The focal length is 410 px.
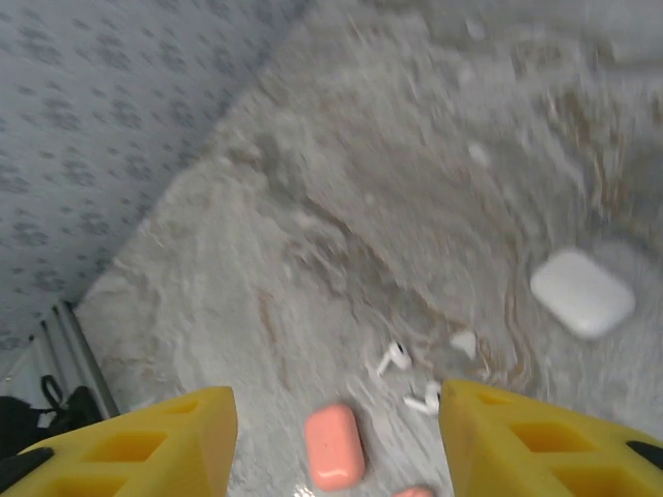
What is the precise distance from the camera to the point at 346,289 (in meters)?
0.388

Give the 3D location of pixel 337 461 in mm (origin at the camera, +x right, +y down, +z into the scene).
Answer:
(3, 158, 299)

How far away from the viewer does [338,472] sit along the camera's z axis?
0.971ft

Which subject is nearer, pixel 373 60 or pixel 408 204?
pixel 408 204

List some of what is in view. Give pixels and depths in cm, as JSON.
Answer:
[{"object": "shut salmon case", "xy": [334, 446], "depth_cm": 30.5}]

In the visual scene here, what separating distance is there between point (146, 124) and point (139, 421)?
26.71 inches

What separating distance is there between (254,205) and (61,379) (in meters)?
0.365

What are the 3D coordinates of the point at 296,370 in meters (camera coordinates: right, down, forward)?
(-0.034, 0.113, 0.376)

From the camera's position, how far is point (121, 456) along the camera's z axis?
0.234 ft

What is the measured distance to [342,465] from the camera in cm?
29.6

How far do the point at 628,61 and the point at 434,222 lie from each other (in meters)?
0.214

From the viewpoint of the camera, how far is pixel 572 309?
0.875 feet

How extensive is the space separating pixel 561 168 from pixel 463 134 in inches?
4.02

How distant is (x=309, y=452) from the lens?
1.031 ft

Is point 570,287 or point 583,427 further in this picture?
point 570,287

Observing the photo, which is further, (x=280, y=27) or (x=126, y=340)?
(x=280, y=27)

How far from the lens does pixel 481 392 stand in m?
0.083

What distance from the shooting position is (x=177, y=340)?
1.565ft
